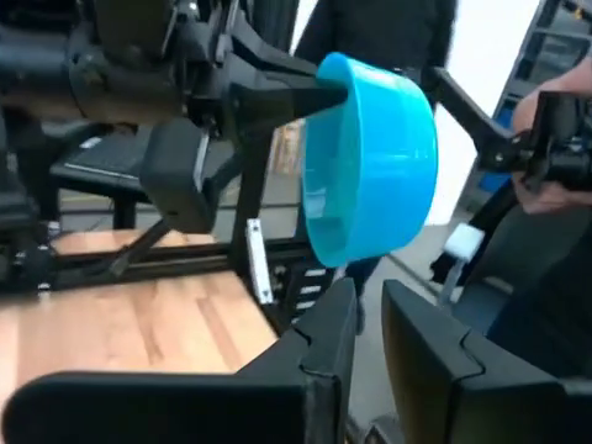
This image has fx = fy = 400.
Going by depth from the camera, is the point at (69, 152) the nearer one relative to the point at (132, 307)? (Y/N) N
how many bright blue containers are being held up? there's just one.
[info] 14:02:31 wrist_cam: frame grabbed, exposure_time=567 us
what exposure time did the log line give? it gave an exposure time of 567 us.
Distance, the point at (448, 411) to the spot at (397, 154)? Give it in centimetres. 14.7 cm
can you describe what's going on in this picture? a robot arm's gripper is holding up a bright blue round container, seen from a camera with dark gripper fingers at the bottom of the view. there's a light wooden tabletop on the left and a blurry indoor workspace behind it. part of a person's bare arm shows at the right edge.
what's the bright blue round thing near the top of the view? it looks like a blue plastic bowl or similar round container, tipped on its side.
